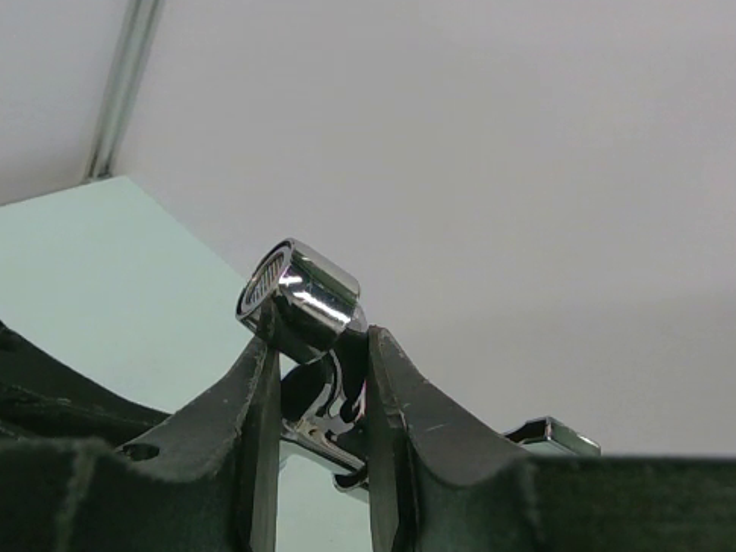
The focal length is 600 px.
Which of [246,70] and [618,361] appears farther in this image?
[246,70]

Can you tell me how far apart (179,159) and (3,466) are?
34.26 inches

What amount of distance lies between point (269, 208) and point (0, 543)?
31.11 inches

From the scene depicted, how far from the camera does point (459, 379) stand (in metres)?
0.762

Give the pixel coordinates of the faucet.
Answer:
(310,302)

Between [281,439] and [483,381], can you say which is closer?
[281,439]

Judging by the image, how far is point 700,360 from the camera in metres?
0.628

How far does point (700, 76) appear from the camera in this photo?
1.791 ft

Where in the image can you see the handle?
[553, 432]

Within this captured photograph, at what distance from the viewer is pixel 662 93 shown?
0.563m

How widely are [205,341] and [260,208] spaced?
0.199 metres

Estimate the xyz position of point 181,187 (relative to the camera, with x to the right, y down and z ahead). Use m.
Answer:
(-0.277, -0.132, 0.862)

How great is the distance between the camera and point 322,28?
0.685 m

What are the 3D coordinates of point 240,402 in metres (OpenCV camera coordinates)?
(-0.021, 0.020, 0.094)

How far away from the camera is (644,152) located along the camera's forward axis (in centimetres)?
58.6

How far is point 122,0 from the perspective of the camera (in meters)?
0.750

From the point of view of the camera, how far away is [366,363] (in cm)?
13.3

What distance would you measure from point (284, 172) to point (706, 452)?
1.920ft

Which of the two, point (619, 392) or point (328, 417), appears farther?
point (619, 392)
